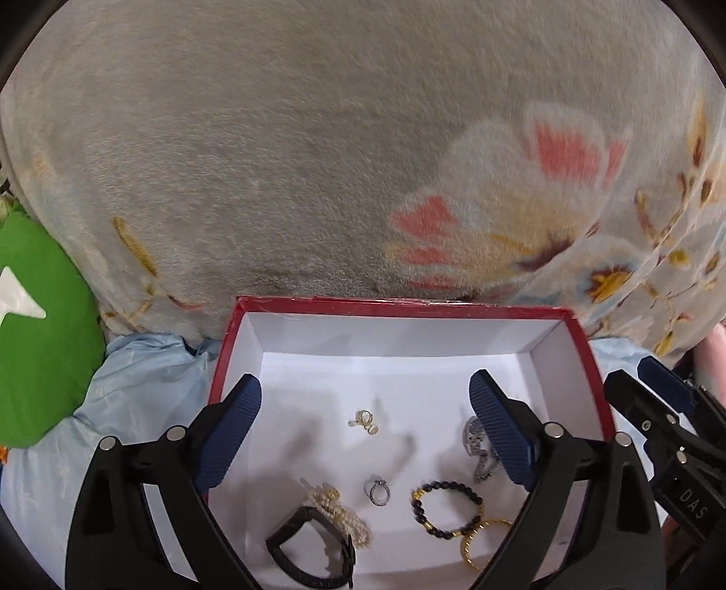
How far is the point at <178, 279> from where the picture was taken? Measure in millimeters.

The distance between the lens and the point at <178, 279> is 214 millimeters.

Camera distance of the point at <339, 508>? Measure in millimeters.

The point at <339, 508> has a depth from the camera of 178 millimeters.

What's the distance to the point at <417, 139> from the camera position? Measure in millimeters.

Looking through the camera, the point at <417, 139> is about 136 millimeters away.

Distance from camera to the point at <518, 248> minus distance to the point at <564, 164>: what is it? Measure in millimeters.

The distance from the camera to the point at <518, 248> minus the distance to the point at <564, 164> comes out to 62 millimeters.

Determine the distance from the point at <518, 248> to the point at <564, 164>. Measure in millimeters.

In the real scene, the point at <518, 248> and the point at <564, 164> are separated by 79 millimeters, point to point.

Which one is farther, camera-wise: the point at <314, 81> or the point at <494, 226>?

Of the pair the point at <314, 81> and the point at <494, 226>, the one farther out is the point at <494, 226>.

